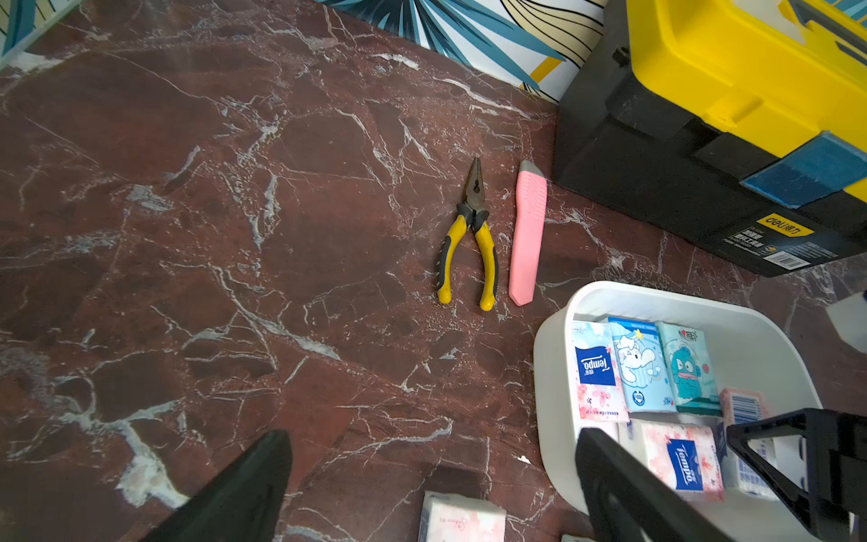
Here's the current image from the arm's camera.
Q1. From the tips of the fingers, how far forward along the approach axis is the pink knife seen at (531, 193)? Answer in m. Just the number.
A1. 0.262

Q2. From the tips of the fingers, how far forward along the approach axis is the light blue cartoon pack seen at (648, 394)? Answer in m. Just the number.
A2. 0.120

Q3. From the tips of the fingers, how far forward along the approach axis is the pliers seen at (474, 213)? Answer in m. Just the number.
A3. 0.228

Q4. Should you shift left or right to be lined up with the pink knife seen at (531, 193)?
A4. right

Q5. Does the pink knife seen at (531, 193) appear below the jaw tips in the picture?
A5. no

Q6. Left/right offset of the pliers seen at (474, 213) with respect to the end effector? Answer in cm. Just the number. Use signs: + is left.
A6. -4.1

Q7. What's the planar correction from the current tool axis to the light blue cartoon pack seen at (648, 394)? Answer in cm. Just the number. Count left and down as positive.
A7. [-18.0, 11.3]

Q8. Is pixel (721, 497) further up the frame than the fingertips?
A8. no

